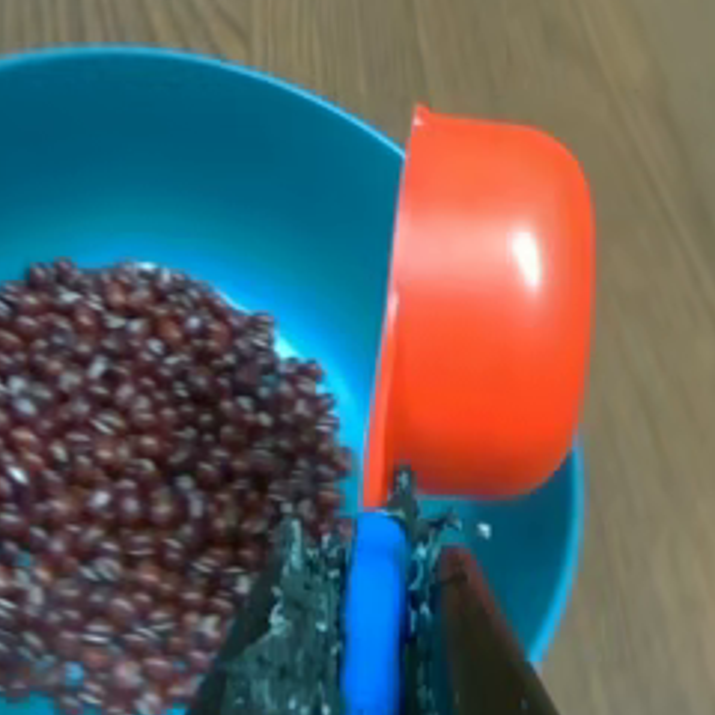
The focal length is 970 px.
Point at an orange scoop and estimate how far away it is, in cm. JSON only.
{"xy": [493, 239], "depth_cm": 13.0}
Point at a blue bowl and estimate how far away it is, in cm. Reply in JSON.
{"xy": [84, 153], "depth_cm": 24.0}
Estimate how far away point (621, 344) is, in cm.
41.4
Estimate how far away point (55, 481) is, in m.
0.215
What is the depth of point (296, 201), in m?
0.262
